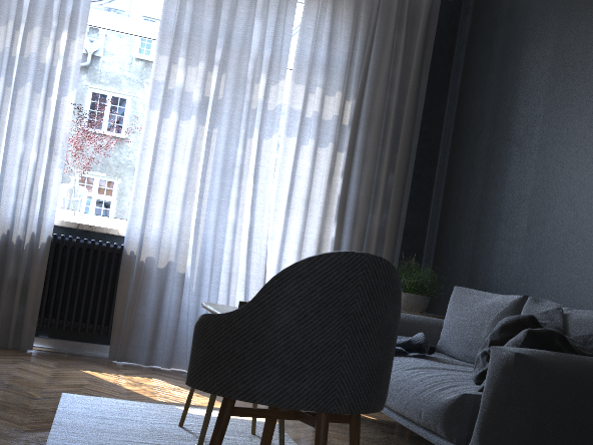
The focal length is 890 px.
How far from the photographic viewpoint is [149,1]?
6.18m

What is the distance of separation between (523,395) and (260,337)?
909mm

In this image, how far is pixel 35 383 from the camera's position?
4408 millimetres

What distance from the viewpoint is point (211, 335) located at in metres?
2.51

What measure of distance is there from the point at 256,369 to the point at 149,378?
2880 millimetres

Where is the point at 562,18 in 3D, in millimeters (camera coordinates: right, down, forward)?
(1448, -1109, 4814)

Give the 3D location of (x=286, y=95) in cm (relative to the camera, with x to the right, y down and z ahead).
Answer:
(-6, -89, 636)

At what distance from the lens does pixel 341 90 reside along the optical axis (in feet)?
19.8

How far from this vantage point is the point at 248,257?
5.80 m

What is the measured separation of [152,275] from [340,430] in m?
1.95

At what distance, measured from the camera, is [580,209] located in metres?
4.25

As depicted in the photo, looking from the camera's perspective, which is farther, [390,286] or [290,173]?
[290,173]

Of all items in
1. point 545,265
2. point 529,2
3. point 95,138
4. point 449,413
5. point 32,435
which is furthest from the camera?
point 95,138

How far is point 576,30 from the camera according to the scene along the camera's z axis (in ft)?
15.2

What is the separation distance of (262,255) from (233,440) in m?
2.30

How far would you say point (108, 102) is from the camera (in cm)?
565

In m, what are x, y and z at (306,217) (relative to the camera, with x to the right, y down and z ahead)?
(0.07, -0.03, 5.93)

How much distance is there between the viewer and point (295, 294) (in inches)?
95.0

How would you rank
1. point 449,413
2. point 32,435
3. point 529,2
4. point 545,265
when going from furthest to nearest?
point 529,2 > point 545,265 > point 32,435 > point 449,413

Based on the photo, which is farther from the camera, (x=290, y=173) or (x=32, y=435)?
(x=290, y=173)

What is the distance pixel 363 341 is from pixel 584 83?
2552mm

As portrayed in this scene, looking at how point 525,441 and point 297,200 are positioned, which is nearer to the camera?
point 525,441

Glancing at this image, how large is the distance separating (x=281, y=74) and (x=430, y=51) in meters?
1.07
